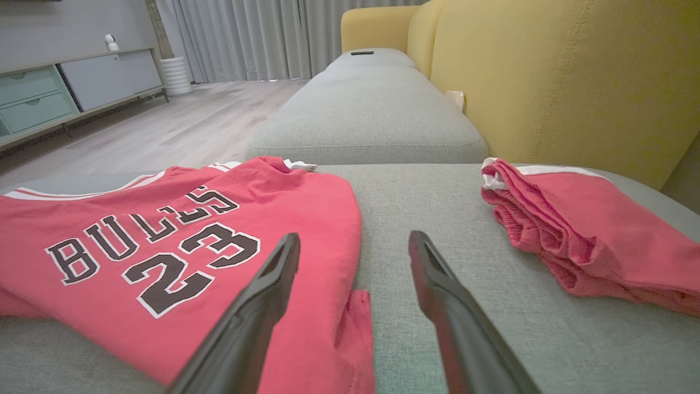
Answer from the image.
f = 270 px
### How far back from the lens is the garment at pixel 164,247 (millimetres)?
Roughly 232 mm

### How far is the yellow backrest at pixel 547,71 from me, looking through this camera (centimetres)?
Roughly 43.9 cm

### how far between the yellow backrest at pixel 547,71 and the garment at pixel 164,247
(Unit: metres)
Roughly 0.598 m

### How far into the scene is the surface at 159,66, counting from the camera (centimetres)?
Roughly 247.3 cm

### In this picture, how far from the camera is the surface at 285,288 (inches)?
Roughly 3.5 in

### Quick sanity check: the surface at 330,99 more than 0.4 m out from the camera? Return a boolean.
True

